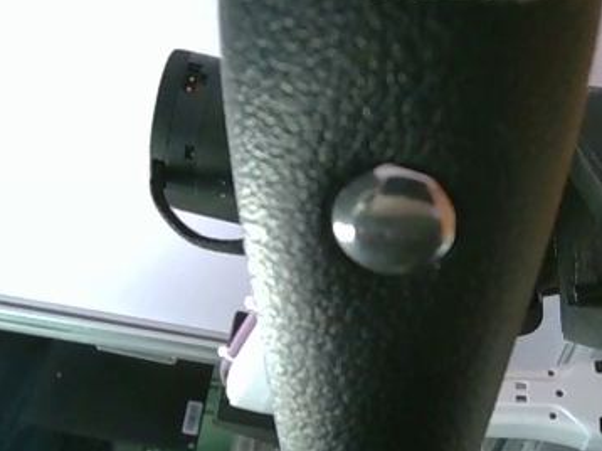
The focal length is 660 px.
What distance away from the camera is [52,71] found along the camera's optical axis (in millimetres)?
707

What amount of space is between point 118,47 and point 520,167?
2.305 ft

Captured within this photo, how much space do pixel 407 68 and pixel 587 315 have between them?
140 millimetres

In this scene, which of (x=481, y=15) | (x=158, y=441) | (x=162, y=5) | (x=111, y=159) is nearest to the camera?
(x=481, y=15)

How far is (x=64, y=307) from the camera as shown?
863 mm

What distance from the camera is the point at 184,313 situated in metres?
0.857

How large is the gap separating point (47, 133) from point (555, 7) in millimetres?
769

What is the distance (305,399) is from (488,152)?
0.073ft

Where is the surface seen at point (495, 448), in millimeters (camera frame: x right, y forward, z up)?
(308, 1007, -353)

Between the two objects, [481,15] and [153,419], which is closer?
[481,15]

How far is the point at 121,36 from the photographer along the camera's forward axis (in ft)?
2.242

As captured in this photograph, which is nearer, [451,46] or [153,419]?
[451,46]

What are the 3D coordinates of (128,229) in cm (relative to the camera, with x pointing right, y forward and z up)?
(-19.9, 79.8, -0.6)

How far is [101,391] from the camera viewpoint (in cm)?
93.5

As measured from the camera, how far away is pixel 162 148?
254 mm

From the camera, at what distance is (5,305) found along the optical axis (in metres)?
0.852

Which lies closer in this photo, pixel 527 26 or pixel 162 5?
pixel 527 26

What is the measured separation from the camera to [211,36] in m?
0.677

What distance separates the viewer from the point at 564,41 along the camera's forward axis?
34 millimetres

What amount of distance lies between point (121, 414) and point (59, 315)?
173 mm

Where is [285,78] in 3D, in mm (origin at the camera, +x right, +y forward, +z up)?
(-1, 36, 8)

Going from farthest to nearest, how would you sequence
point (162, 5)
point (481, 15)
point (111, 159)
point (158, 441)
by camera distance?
1. point (158, 441)
2. point (111, 159)
3. point (162, 5)
4. point (481, 15)
